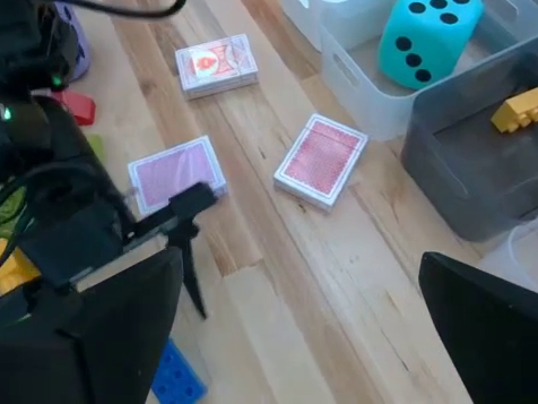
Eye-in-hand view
**Suppose a bug flipped the camera feed horizontally. Would the teal die at column 432, row 20 then show up to the left or right of the blue brick at column 168, row 386?**
Left.

**If the blue brick at column 168, row 386 were pushed to the right in the image, would it end up nearer the photo's centre?**
Yes.

**If things can only be pushed leftward in the camera's view, which of the teal die at column 432, row 20 or the yellow brick at column 17, row 272 should be pushed to widen the gap between them?**
The yellow brick.

**If this image were a map with north pointing up, which of the teal die at column 432, row 20 or the blue brick at column 168, row 386 would lie further north?**
The teal die.

